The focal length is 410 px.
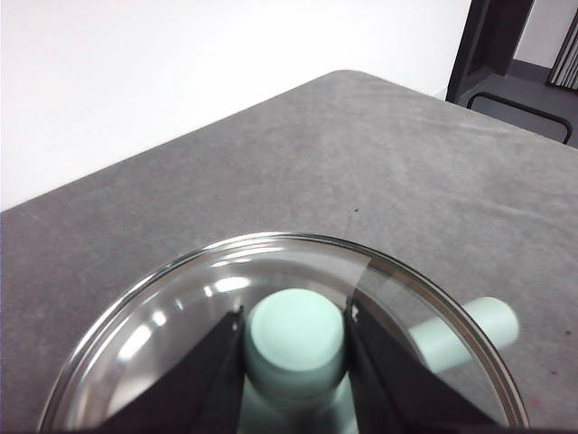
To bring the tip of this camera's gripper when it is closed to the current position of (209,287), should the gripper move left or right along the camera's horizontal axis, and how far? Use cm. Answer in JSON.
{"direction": "left", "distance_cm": 3.9}

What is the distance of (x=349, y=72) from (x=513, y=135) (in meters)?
0.33

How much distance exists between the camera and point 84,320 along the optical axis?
36.3 centimetres

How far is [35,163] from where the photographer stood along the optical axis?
0.47 meters

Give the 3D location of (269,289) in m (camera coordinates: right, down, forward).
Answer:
(-0.010, 0.028, 0.160)

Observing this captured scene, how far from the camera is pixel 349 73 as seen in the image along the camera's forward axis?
0.82 meters

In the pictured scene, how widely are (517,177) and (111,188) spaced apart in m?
0.54

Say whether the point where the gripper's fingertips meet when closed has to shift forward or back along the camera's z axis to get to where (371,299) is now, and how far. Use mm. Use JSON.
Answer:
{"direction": "forward", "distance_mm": 51}

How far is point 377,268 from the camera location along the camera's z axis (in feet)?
0.59

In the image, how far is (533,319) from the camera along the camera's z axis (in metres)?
0.39

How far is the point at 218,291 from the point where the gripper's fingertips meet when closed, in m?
0.07

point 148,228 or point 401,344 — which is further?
point 148,228

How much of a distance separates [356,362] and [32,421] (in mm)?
304

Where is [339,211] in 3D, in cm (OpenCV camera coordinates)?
(5.3, -0.8, 49.7)

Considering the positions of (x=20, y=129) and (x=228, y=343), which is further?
(x=20, y=129)

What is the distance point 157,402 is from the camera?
7.4 centimetres

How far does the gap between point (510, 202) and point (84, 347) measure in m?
0.52

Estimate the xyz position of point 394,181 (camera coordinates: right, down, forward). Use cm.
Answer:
(13.2, -4.8, 54.9)

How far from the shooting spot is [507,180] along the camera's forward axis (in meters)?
0.56

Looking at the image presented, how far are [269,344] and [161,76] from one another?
0.51m

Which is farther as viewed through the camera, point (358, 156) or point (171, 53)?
point (358, 156)

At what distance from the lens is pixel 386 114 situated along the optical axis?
2.272 ft

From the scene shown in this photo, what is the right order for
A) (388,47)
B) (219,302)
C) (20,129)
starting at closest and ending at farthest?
(219,302) < (20,129) < (388,47)

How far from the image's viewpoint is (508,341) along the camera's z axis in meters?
0.25

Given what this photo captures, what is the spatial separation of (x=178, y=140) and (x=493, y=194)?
1.446 feet

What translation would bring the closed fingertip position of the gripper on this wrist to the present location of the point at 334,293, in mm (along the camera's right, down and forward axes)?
(16, 3, 54)

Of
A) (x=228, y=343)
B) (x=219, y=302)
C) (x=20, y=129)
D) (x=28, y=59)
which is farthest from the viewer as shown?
(x=20, y=129)
